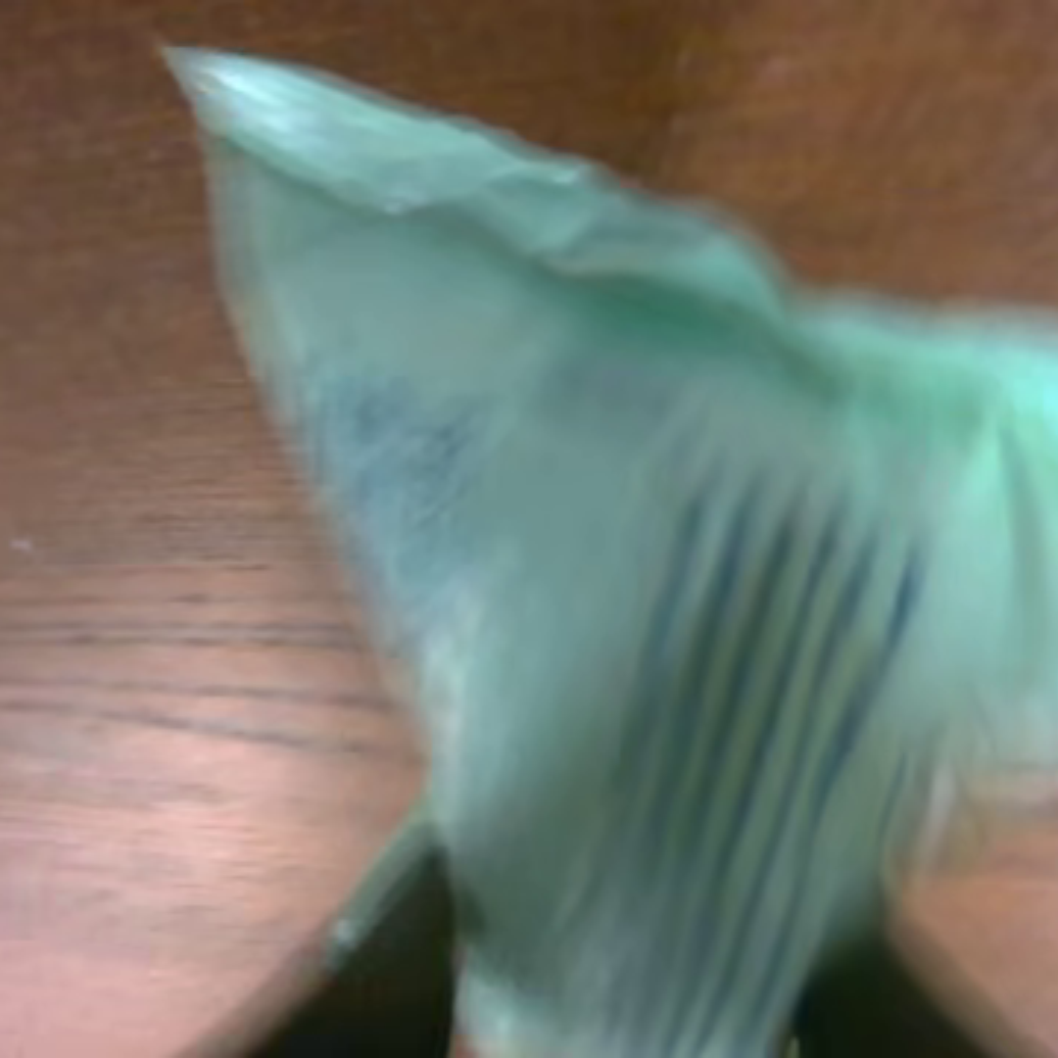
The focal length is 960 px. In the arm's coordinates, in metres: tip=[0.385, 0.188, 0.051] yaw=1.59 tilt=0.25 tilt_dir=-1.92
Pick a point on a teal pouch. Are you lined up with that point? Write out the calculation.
Teal pouch: at (812, 553)
Spot straight below the gripper: (700, 624)
Offset right in the image ≈ 0.016 m
Offset up in the image ≈ 0.014 m
Image right, in the arm's axes = (cos(yaw), sin(yaw)) = (cos(1.59), sin(1.59)) = (-0.019, 1.000)
Image up, in the arm's axes = (-sin(yaw), cos(yaw)) = (-1.000, -0.019)
Move = offset right · image right + offset up · image up = 0.016 · (-0.019, 1.000) + 0.014 · (-1.000, -0.019) = (-0.014, 0.016) m
Target = tip + move = (0.385, 0.188) + (-0.014, 0.016) = (0.371, 0.204) m
Distance to move = √((-0.014)² + 0.016²) = 0.021 m
Lined up (within 0.02 m)? 0.021 ≥ 0.02, so no
